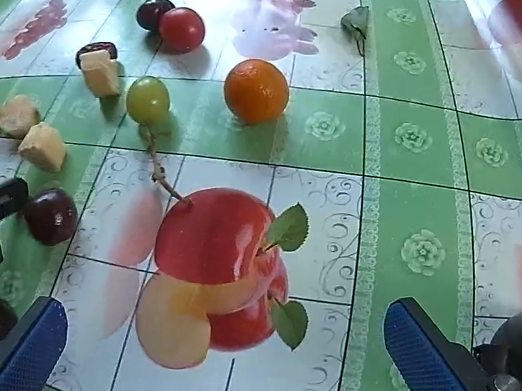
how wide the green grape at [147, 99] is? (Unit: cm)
2.5 centimetres

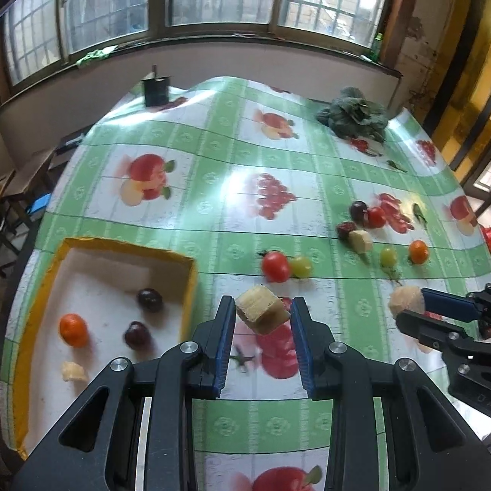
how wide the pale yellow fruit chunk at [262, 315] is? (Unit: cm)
2.2 centimetres

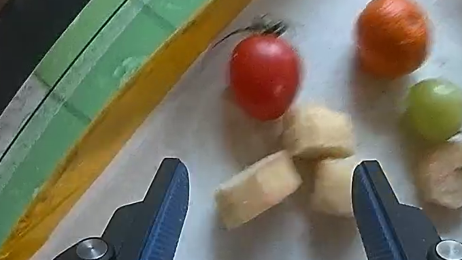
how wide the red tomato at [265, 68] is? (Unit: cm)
2.9 centimetres

